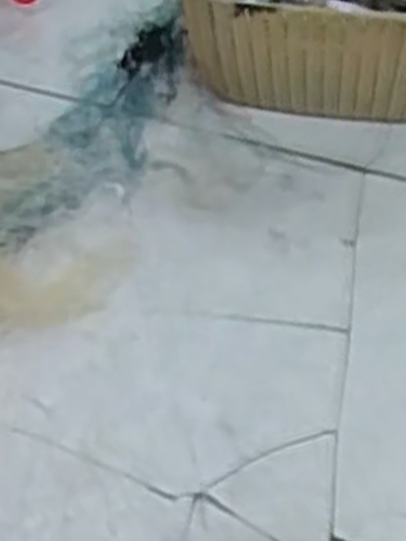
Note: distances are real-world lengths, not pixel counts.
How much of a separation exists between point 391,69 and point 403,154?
6.6 cm

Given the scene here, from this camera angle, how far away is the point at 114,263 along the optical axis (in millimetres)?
678

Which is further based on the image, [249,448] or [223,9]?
[223,9]

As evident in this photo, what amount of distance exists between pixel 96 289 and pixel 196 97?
187 mm

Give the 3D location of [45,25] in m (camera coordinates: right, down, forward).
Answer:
(-0.133, -0.207, 0.839)

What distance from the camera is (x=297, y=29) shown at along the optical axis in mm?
677

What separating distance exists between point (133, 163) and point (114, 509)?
0.258 m

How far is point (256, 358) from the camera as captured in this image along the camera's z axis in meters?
0.635

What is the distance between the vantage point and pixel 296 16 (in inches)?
26.40

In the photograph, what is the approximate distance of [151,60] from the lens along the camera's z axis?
773 mm

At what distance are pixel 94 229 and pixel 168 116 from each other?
0.120 metres

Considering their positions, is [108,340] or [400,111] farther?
[400,111]

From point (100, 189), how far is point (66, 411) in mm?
169

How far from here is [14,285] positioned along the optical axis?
0.660 metres

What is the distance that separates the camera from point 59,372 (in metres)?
0.637

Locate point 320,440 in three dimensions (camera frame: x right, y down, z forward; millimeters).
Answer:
(68, 98, 598)

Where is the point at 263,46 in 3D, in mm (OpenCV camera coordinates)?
(43, -157, 701)

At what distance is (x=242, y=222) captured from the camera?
27.20 inches

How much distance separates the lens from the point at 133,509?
58.0 cm

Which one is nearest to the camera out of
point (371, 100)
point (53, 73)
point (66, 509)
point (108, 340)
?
point (66, 509)

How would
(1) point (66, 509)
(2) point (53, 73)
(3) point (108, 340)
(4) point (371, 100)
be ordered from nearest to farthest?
(1) point (66, 509) < (3) point (108, 340) < (4) point (371, 100) < (2) point (53, 73)

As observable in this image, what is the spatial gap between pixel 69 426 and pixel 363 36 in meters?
0.316
